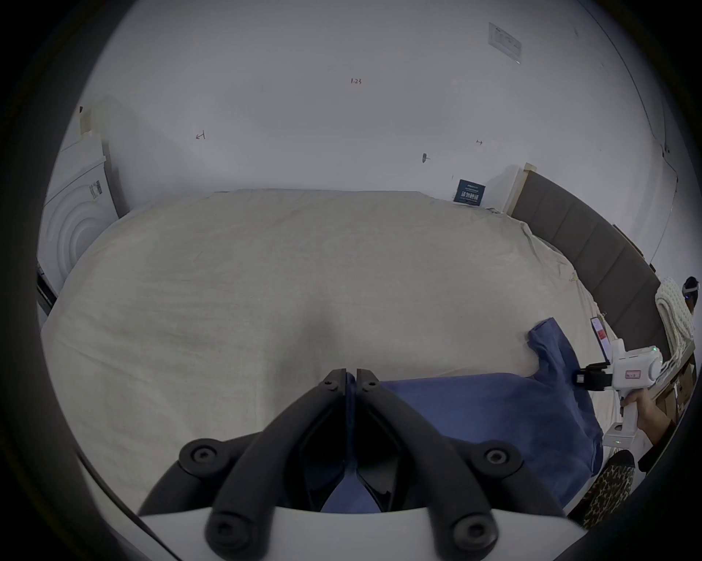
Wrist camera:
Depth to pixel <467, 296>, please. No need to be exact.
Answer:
roughly 0.40 m
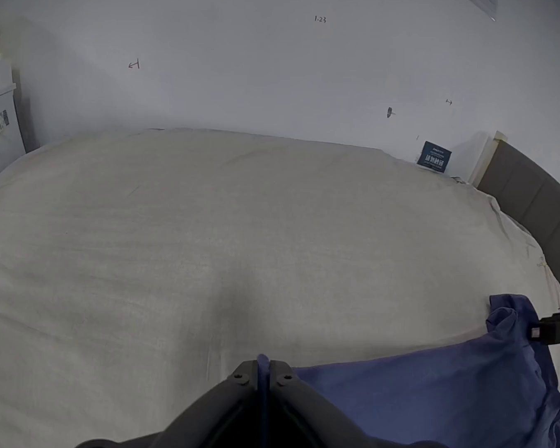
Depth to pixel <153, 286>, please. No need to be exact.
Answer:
roughly 0.24 m
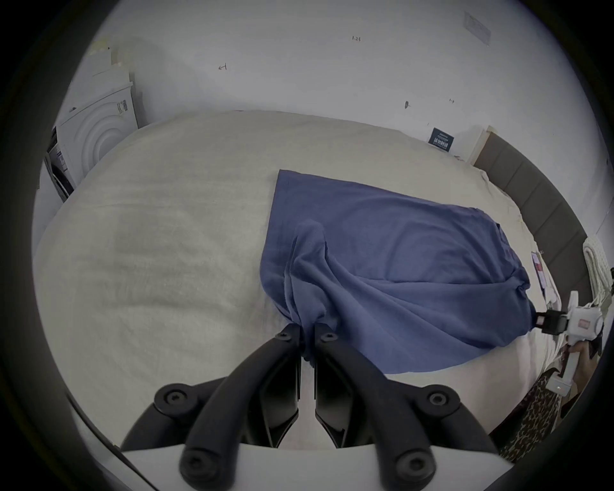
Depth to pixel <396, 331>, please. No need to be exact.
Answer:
roughly 0.18 m
